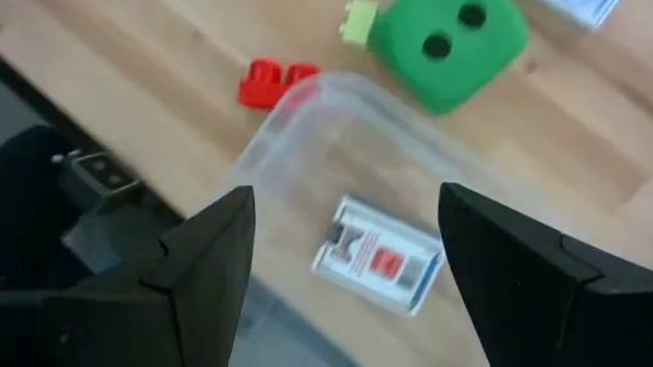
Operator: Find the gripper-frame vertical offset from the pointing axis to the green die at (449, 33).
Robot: Up by 2.7 centimeters.
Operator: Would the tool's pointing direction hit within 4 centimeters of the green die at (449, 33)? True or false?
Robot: False.
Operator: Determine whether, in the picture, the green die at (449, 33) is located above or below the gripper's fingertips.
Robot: Above.
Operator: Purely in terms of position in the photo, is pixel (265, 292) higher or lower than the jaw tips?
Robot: Lower.
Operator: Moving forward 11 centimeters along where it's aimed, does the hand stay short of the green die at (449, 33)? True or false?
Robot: True.
